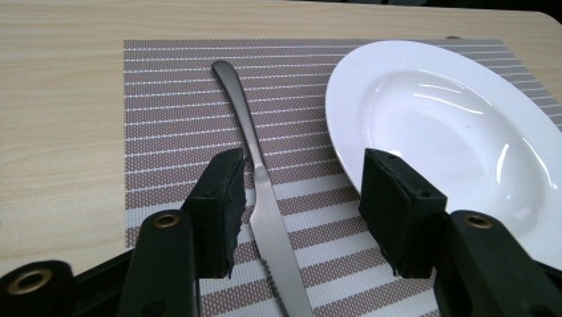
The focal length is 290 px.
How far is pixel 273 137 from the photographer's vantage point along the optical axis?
0.22 m

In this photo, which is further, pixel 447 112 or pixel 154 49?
pixel 447 112

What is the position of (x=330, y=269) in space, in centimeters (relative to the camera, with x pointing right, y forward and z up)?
(3.0, 17.7, -6.9)

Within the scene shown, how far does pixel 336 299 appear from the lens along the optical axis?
0.555 feet

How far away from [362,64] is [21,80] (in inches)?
9.87

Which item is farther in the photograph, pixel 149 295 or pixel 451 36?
pixel 451 36

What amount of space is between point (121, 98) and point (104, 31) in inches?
3.04

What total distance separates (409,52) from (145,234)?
269 mm

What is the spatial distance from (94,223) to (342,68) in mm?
197

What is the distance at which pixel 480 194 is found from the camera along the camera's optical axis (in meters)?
0.23

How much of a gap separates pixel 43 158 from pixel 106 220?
59 mm

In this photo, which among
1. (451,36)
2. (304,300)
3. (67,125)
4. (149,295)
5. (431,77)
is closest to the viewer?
(149,295)

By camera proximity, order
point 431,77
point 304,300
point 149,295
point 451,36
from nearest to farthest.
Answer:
point 149,295 → point 304,300 → point 431,77 → point 451,36

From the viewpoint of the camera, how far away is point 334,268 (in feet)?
0.58

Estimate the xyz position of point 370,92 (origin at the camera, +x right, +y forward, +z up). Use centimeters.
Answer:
(7.2, 23.3, 5.4)

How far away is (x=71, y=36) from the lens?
0.744 ft

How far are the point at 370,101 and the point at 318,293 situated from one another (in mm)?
151

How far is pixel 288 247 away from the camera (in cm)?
17.6

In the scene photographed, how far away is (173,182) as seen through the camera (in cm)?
18.3

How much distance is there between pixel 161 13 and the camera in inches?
10.38

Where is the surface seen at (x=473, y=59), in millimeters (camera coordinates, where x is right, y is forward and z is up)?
(230, 341, 119)

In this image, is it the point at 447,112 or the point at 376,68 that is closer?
the point at 376,68

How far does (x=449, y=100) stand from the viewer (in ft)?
0.87
